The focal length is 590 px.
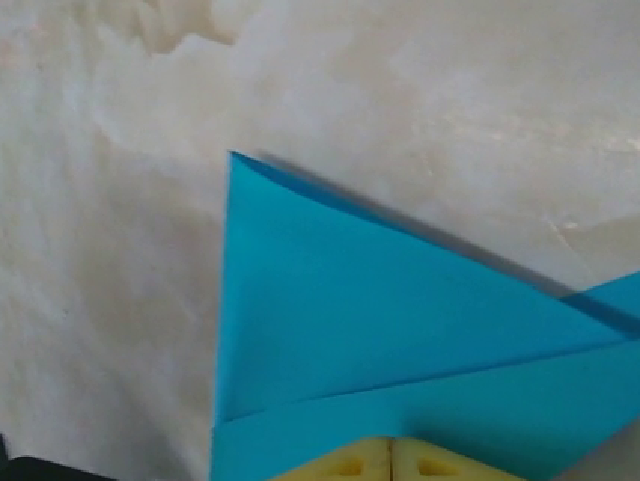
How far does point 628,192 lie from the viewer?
71 millimetres

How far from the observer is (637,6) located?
67 mm

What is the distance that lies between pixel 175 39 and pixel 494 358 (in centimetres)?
10.4

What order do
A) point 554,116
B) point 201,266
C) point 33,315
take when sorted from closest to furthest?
point 554,116 < point 201,266 < point 33,315

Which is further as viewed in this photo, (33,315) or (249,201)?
(33,315)

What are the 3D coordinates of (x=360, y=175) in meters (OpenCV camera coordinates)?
(0.007, -0.011, 0.105)

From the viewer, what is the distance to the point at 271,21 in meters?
0.117

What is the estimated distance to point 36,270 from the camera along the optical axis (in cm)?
23.4

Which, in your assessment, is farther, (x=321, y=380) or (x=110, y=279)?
(x=110, y=279)

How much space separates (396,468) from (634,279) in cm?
4.0

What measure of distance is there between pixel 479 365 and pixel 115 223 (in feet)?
0.414

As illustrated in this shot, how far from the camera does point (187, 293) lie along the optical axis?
15.4cm

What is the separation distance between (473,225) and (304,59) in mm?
47

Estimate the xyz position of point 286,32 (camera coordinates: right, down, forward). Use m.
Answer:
(-0.006, -0.039, 0.114)

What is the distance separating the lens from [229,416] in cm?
13.5

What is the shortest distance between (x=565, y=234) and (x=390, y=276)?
30mm

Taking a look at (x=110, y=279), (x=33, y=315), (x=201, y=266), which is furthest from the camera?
(x=33, y=315)

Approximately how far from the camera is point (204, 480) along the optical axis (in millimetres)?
161

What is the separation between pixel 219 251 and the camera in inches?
5.53

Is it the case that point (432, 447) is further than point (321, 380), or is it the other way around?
point (321, 380)

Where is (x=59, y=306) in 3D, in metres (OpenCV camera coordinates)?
(-0.092, 0.024, 0.222)

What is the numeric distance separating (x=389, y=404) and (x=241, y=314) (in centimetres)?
4.1

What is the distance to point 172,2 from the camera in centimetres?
14.1
